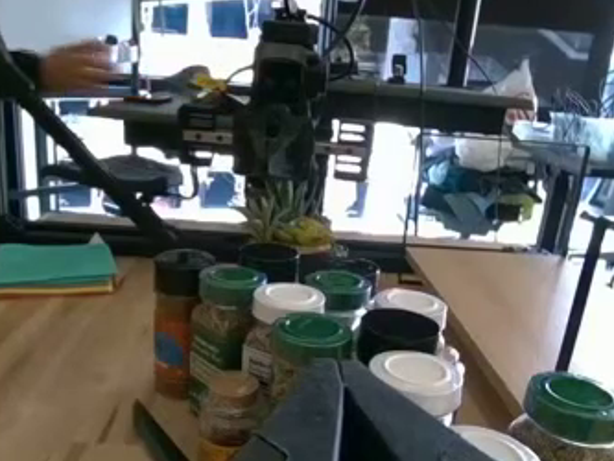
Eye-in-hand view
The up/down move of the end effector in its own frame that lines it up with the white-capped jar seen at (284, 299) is 8.0 cm down.
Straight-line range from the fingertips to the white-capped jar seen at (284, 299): 24.6 cm.
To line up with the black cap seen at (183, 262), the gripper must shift left.
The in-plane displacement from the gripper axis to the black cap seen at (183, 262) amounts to 8.1 cm left and 8.0 cm down.
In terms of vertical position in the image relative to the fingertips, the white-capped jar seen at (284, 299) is further up.
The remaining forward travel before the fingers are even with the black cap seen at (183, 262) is 30.3 cm.
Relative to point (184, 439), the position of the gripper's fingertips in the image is higher.
